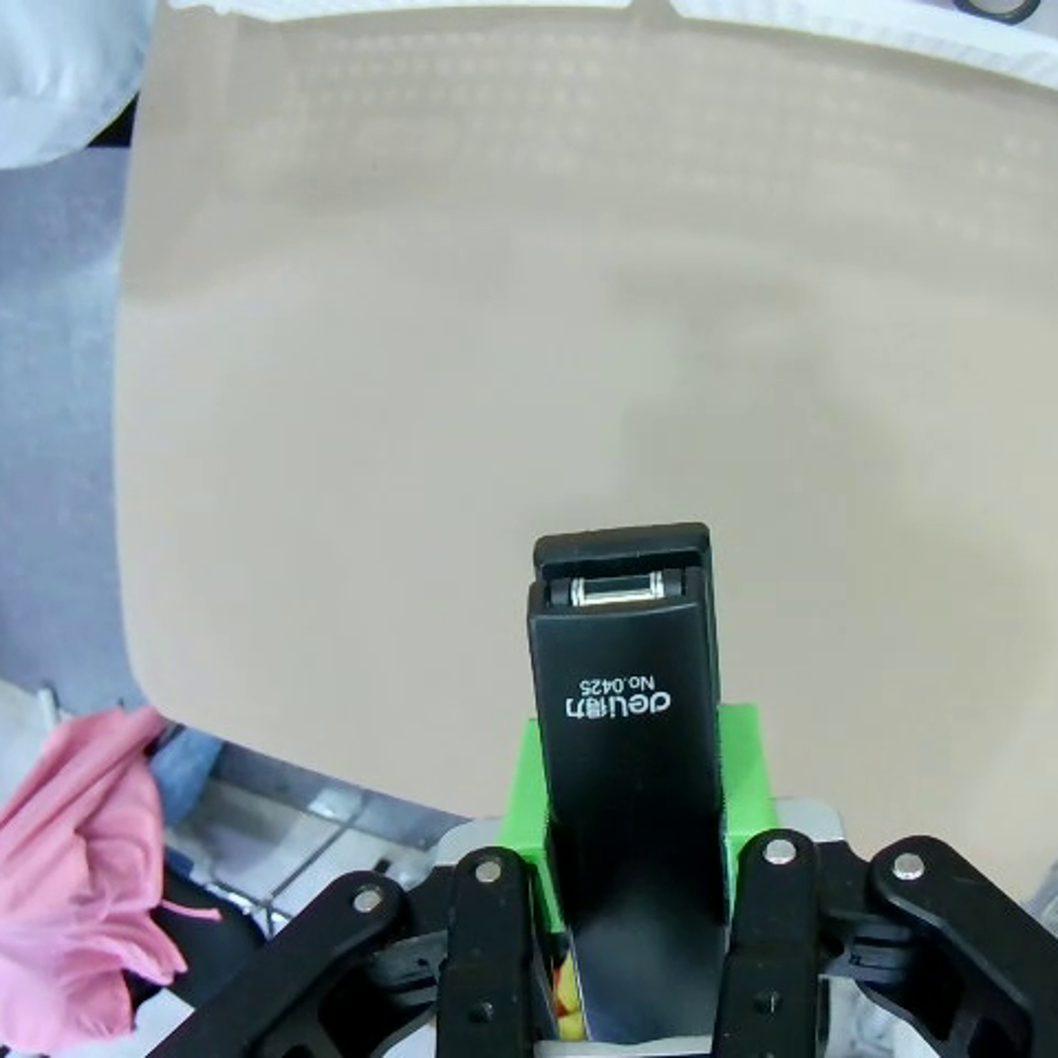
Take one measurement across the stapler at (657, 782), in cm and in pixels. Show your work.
Real size ≈ 2.7 cm
Opposite edges: (547, 790), (720, 778)
Size in the image = √((720 - 547)² + (790 - 778)²) = 173 px
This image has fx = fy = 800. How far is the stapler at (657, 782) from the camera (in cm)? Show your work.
Depth = focal length × real size / size in the image = 800 × 2.7 / 173 = 12.5 cm
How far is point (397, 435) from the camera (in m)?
0.394
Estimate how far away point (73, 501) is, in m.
1.631
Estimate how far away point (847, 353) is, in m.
0.334
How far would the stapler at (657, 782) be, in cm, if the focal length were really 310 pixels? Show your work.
Depth = focal length × real size / size in the image = 310 × 2.7 / 173 = 4.8 cm
